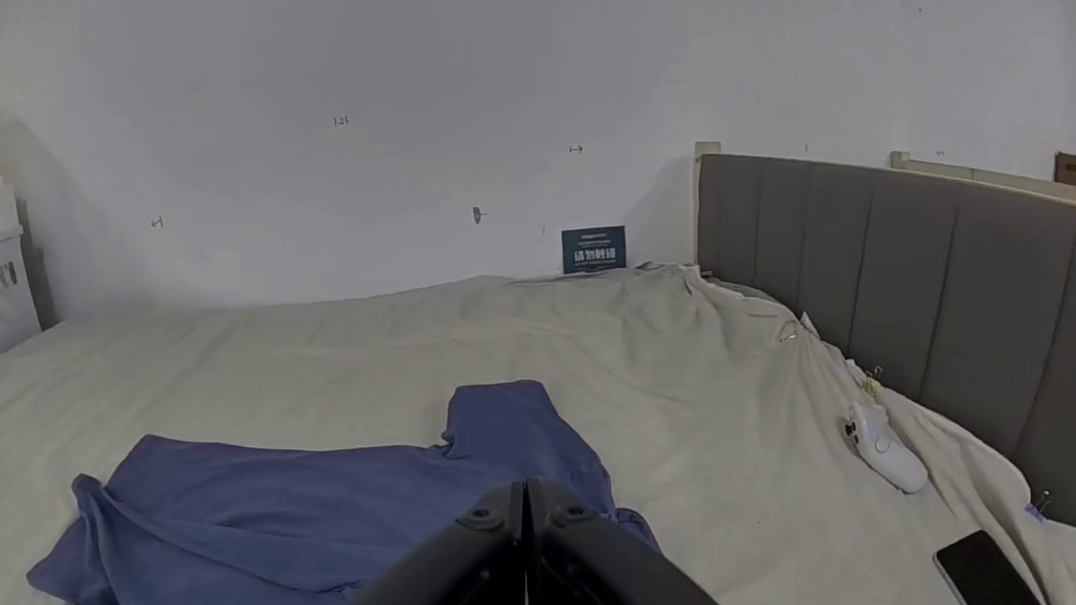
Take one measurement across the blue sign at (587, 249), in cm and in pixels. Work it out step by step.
Physical size ≈ 17.1 cm
Edge pixels: (563, 252), (624, 247)
Size in pixels = sqrt((624 - 563)^2 + (252 - 247)^2) = 61 px
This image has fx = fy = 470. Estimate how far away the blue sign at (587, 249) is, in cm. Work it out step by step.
Depth = focal length * physical size / size in pixels = 470 * 17.1 / 61 = 131.8 cm
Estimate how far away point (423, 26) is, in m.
1.08
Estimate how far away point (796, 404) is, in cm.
52.6
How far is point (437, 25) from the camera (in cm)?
108.0
